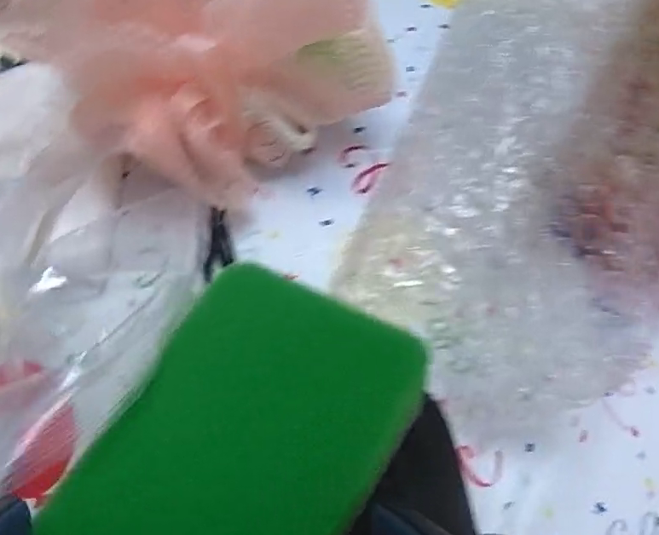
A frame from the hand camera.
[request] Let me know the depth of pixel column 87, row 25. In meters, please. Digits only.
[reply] 0.185
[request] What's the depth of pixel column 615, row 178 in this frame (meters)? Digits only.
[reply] 0.206
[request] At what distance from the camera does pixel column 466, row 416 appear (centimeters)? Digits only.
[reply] 21.1
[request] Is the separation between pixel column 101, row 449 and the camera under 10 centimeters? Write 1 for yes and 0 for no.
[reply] 0
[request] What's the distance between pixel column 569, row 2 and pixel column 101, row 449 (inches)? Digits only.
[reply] 8.4
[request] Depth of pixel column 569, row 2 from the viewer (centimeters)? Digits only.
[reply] 20.8
